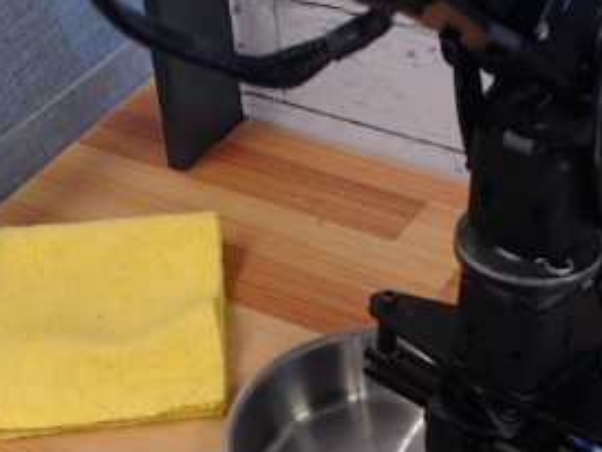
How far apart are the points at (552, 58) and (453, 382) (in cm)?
12.8
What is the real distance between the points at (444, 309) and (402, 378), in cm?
2.5
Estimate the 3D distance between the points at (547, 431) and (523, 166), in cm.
8.4
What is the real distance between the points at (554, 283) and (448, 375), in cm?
6.4
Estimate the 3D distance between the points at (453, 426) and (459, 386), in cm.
1.2
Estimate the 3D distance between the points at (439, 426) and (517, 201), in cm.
8.4
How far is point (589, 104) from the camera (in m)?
0.35
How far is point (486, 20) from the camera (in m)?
0.28
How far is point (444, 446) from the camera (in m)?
0.40
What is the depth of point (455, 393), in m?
0.40
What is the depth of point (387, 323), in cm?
40.3
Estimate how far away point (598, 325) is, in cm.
39.0
